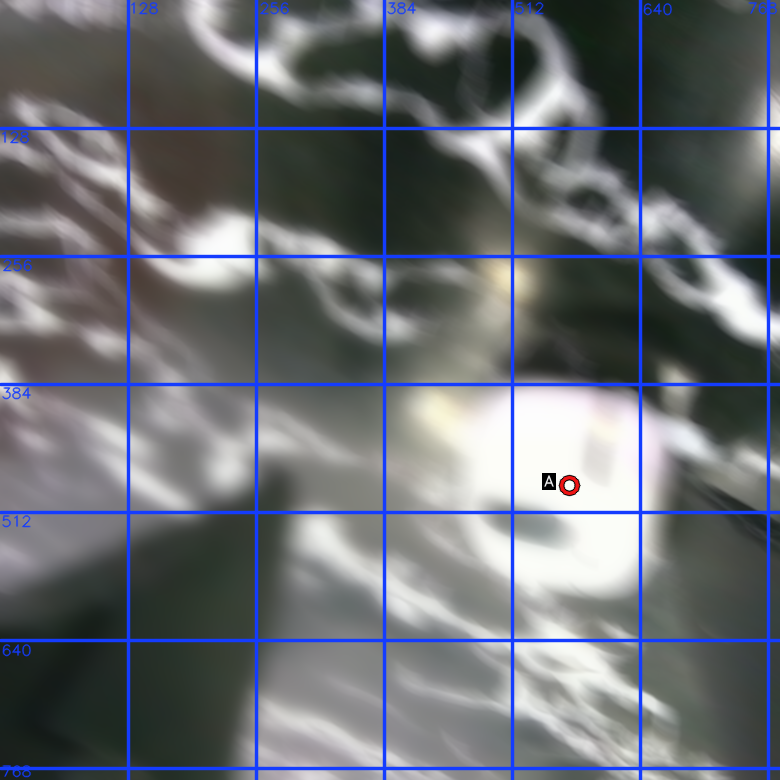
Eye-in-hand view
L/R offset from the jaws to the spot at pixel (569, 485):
2 centimeters right
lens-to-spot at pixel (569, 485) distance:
13 centimeters
